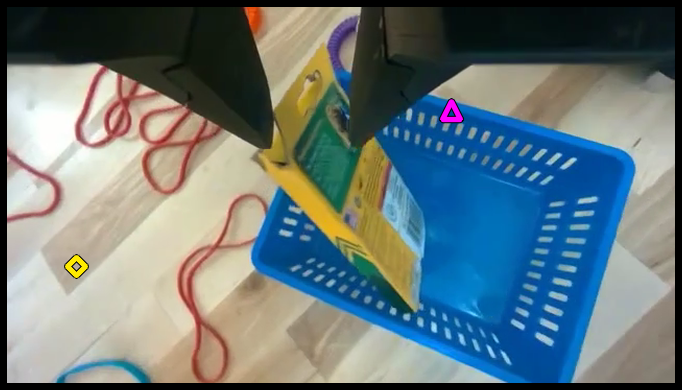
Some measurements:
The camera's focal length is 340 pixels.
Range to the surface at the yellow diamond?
263 millimeters
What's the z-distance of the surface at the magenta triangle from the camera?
169 millimeters
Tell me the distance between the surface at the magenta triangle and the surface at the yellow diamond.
296 millimeters
